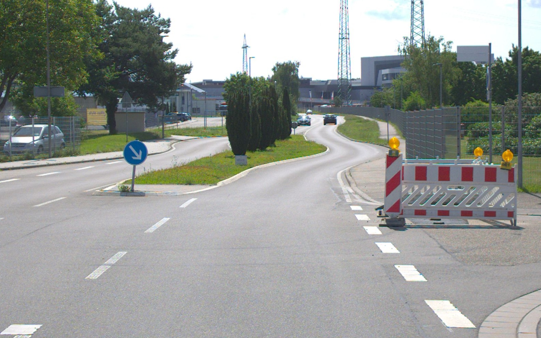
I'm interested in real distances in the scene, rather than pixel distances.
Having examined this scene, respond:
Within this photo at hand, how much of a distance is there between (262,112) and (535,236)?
44.1 metres

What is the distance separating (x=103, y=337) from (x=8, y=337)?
72 cm

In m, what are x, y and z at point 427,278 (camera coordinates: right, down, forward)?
(1.72, 1.19, 12.90)

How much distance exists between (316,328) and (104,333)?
1.75 m

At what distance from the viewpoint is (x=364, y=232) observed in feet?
60.6

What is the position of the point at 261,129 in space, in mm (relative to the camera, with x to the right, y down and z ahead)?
(-425, -1853, 55391)

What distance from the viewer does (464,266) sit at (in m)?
14.0

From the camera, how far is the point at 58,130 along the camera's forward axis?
56.6 m

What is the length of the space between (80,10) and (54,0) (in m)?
6.91

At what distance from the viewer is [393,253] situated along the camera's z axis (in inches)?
612

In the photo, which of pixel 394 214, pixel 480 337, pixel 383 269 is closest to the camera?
pixel 480 337

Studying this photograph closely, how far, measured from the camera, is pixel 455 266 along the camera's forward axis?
14043 millimetres

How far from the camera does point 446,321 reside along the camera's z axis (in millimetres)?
9927

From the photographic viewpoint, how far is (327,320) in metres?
10.1

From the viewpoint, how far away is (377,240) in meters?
17.2

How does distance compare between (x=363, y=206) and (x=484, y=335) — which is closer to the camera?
(x=484, y=335)

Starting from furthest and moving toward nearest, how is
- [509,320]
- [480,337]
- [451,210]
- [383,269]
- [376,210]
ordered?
[376,210] > [451,210] > [383,269] > [509,320] > [480,337]

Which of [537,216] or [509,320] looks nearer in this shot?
[509,320]

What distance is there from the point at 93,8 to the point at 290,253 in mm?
55456

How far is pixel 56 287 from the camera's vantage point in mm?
11696

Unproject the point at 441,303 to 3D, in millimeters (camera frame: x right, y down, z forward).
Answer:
(1598, 1252, 10971)

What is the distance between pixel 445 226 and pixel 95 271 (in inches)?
340

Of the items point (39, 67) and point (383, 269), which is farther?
point (39, 67)
